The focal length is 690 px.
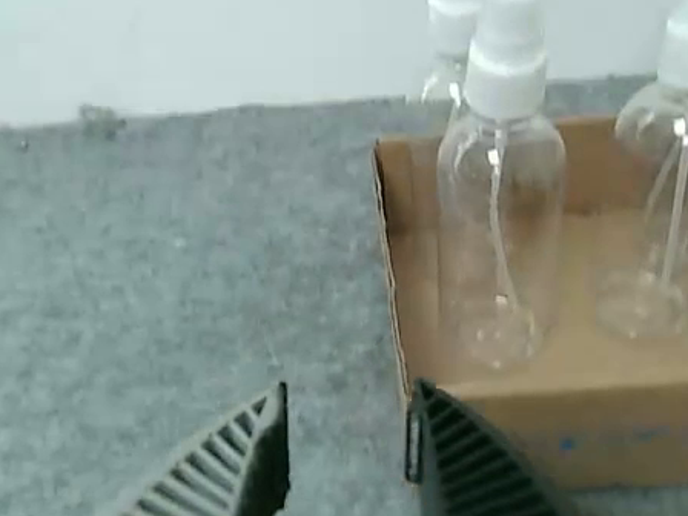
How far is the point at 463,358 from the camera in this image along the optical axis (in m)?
0.276

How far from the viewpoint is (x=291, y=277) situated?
0.331m

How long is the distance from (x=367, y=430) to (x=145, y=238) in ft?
0.586

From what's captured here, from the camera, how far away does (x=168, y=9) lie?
1.441ft

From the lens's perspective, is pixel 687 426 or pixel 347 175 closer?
pixel 687 426

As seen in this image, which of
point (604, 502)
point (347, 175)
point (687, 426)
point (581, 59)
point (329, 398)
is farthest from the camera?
point (581, 59)

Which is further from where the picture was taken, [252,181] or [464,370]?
[252,181]

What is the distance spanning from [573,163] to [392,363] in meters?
0.128

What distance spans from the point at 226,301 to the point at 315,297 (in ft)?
0.138

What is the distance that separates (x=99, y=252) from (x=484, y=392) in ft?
0.803

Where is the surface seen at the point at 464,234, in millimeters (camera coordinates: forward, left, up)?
(235, -41, 8)

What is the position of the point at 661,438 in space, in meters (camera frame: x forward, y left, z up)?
(0.202, -0.094, -0.053)

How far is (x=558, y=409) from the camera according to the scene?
7.61 inches

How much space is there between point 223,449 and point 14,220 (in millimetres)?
342

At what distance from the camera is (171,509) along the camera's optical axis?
9.3cm

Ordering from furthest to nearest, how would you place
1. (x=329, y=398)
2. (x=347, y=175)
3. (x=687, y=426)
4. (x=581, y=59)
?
(x=581, y=59)
(x=347, y=175)
(x=329, y=398)
(x=687, y=426)

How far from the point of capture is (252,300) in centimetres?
32.0

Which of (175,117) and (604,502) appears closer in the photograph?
(604,502)

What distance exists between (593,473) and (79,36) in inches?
15.79

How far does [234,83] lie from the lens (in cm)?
46.8

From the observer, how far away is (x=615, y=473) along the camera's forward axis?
0.707ft

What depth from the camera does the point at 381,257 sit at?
0.334 meters

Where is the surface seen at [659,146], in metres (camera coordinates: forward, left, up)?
(0.224, -0.102, 0.036)
